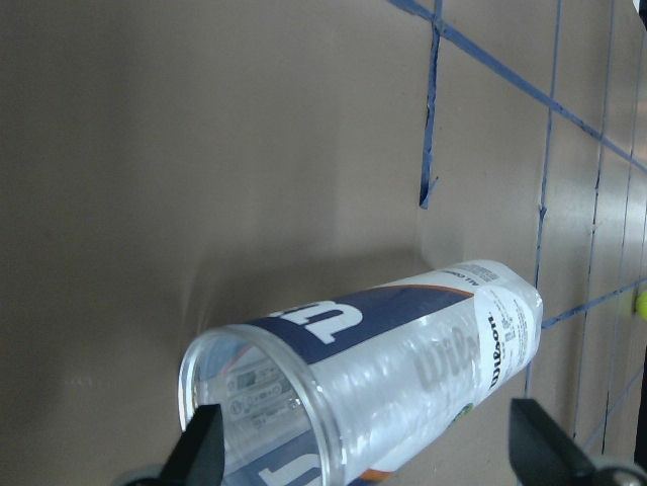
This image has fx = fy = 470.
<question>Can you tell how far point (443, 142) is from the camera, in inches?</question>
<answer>12.6 in</answer>
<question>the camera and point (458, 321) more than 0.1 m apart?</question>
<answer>Yep</answer>
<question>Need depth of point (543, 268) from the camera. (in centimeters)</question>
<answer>51.0 cm</answer>
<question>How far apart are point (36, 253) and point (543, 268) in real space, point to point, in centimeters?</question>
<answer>49.1 cm</answer>
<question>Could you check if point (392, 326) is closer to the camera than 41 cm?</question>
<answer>Yep</answer>
